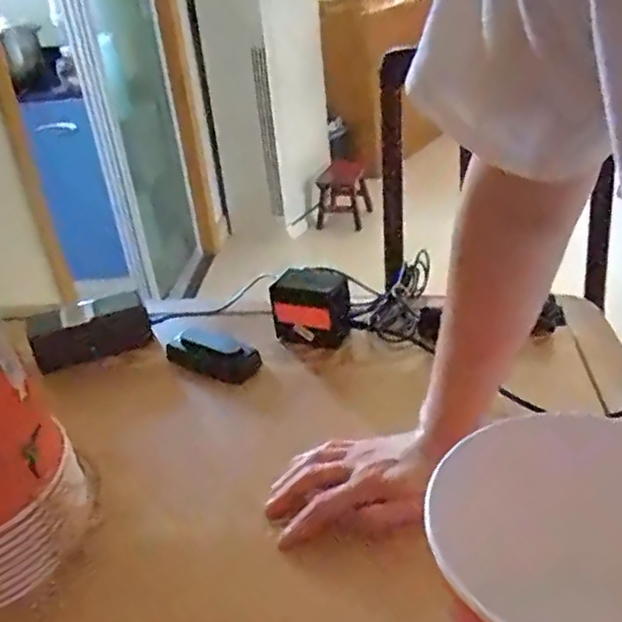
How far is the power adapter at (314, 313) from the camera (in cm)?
73.0
